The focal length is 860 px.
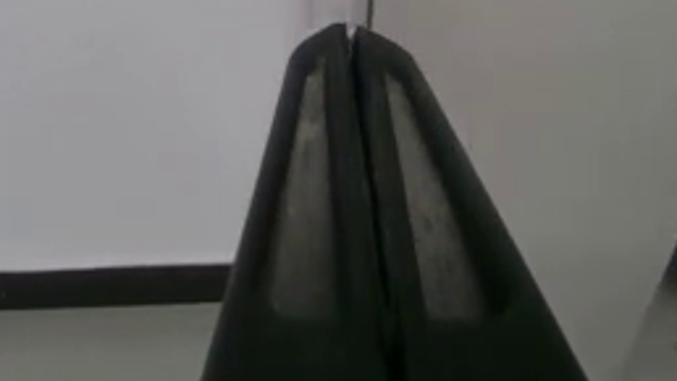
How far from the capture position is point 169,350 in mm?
969

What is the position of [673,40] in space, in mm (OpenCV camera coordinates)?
(180, -82, 474)

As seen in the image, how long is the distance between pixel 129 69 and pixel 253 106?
0.120 m

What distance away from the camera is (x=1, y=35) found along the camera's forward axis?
0.722 meters

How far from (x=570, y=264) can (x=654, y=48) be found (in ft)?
0.615

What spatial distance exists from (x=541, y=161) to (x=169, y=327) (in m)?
0.579

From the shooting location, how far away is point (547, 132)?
1.674 feet

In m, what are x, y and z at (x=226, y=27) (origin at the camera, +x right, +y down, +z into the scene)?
(-0.099, -0.143, 0.741)

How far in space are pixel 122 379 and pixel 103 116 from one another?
306 millimetres

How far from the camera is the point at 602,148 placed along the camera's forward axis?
529mm

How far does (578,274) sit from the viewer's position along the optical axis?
625mm

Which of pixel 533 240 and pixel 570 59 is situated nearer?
pixel 570 59

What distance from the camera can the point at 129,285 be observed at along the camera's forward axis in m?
0.974

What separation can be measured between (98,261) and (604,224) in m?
0.572

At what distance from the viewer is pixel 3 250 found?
36.30 inches

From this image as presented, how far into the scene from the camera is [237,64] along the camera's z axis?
2.531 ft

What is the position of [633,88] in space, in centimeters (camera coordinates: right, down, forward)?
(16.5, -5.9, 49.4)

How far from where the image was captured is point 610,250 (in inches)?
24.01

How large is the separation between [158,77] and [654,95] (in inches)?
17.34
